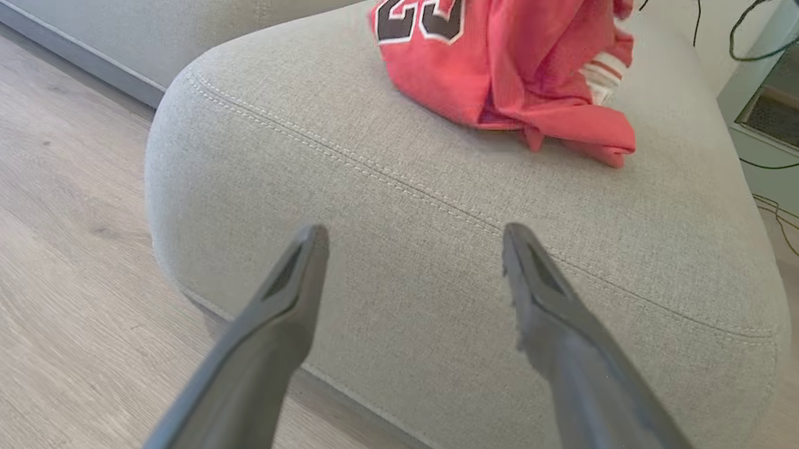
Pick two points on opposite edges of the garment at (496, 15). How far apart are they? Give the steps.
Real size ≈ 18.0 cm
Endpoints: (372, 12), (614, 19)
Size in the image = sqrt((614 - 372)^2 + (19 - 12)^2) = 242 px
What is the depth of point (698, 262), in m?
0.289
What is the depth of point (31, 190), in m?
0.630
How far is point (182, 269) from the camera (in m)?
0.414
